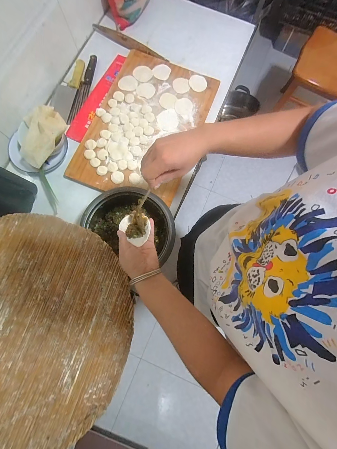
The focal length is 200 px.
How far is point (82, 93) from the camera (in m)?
0.728
